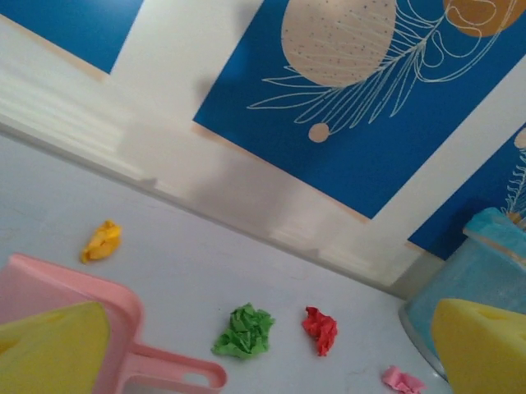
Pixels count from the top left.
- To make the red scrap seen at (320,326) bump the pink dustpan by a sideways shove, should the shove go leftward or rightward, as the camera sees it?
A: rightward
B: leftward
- B
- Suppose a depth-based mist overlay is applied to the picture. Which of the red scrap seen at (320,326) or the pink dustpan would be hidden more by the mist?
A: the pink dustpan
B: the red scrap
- B
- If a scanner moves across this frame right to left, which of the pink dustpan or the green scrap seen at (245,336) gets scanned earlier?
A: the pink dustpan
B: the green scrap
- B
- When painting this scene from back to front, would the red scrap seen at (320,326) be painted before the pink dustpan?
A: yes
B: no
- A
